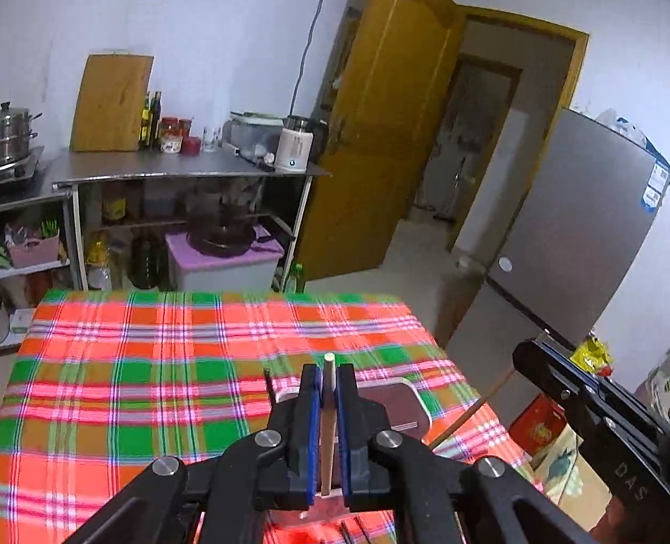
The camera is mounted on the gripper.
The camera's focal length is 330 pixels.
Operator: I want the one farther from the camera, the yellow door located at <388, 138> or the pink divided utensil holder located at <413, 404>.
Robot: That's the yellow door.
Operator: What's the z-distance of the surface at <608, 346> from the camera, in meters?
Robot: Close to 1.154 m.
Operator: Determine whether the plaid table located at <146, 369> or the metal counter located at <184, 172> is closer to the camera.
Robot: The plaid table, I think.
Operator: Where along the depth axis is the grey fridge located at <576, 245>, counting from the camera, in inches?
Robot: It's 38.0 in away.
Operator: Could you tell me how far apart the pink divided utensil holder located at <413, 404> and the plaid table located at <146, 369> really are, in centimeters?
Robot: Straight line: 35.2 cm.
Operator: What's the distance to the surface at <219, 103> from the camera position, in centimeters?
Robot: Roughly 142.3 cm.
